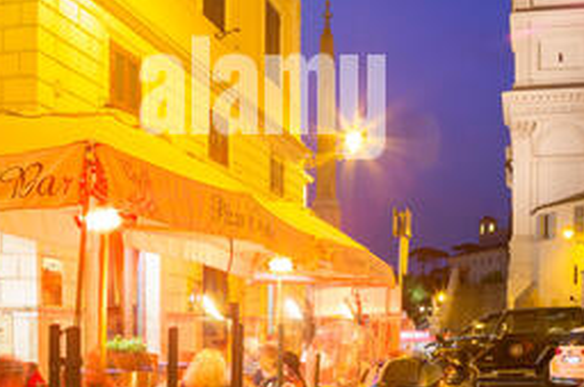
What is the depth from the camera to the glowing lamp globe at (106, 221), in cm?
865.6
